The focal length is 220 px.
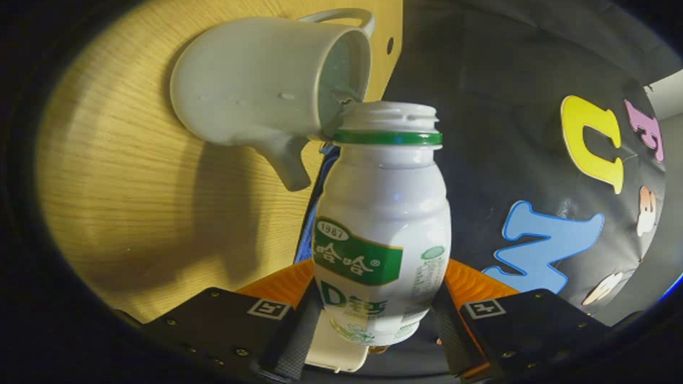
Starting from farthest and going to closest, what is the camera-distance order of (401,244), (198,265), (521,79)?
1. (521,79)
2. (198,265)
3. (401,244)

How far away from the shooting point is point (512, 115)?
16.15 inches

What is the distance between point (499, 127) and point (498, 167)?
0.417 feet

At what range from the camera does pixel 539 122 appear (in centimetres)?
38.3

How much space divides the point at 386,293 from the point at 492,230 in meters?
0.479

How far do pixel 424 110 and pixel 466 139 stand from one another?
0.472 meters

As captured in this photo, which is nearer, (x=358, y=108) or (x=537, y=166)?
(x=358, y=108)

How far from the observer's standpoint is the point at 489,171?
0.418 m

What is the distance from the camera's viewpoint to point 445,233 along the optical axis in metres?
0.082

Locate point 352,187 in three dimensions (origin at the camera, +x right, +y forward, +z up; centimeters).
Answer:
(0.4, 7.9, 0.2)

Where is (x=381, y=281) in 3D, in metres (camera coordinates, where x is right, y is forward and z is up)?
(0.015, 0.079, -0.041)

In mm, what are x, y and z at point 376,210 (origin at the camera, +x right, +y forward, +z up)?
(12, 75, -7)

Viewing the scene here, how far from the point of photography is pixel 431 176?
0.077 m

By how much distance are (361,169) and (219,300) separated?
3.57 inches

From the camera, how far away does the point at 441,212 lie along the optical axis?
0.080 m

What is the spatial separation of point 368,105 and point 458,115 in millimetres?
508

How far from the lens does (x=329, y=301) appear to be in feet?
0.344

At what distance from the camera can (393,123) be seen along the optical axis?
7.2cm

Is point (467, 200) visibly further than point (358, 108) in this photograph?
Yes

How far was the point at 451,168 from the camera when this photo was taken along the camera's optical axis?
45.2 cm

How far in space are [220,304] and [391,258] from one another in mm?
77

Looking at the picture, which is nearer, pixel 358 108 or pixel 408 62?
pixel 358 108

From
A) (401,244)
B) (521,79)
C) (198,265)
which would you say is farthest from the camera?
(521,79)
